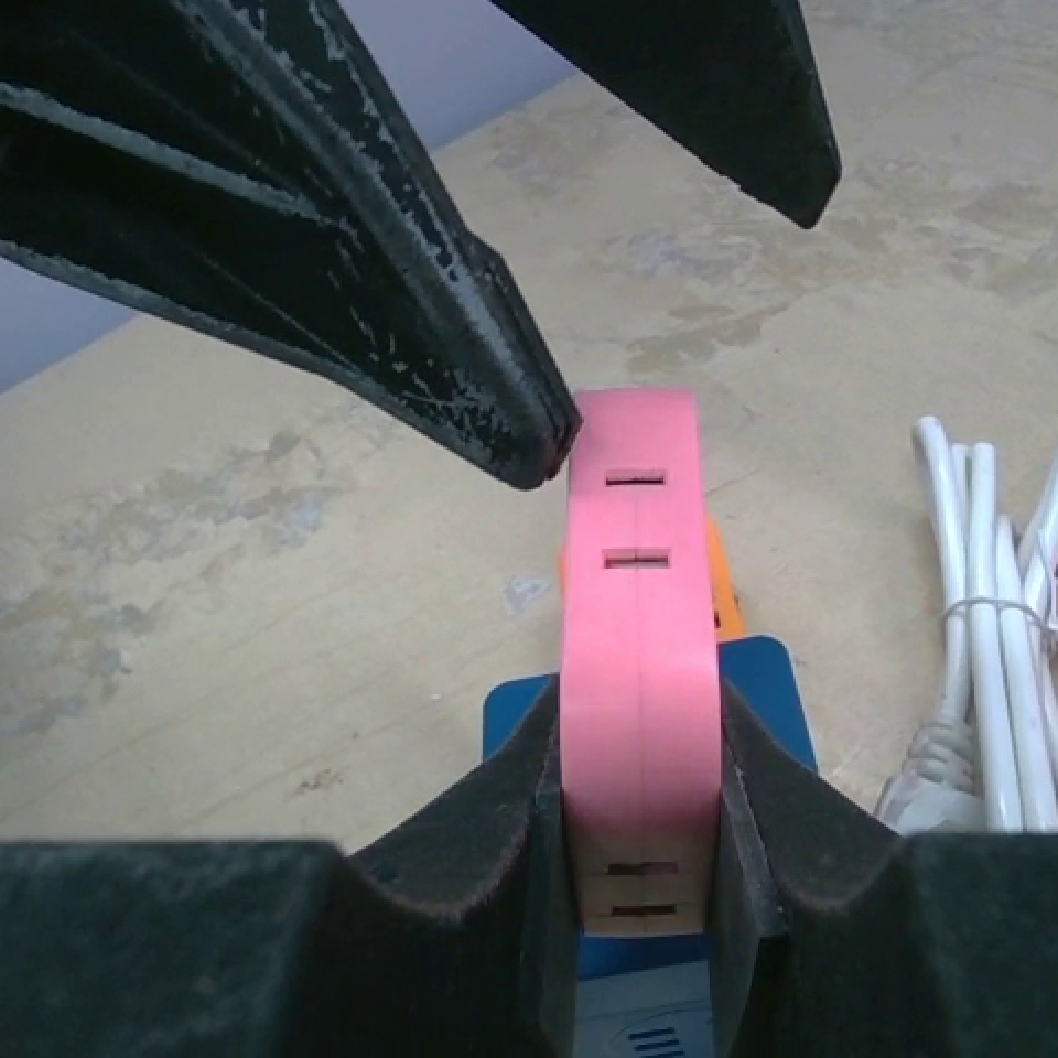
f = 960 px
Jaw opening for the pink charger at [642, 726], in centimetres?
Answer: 1.6 cm
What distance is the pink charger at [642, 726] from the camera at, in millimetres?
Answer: 95 mm
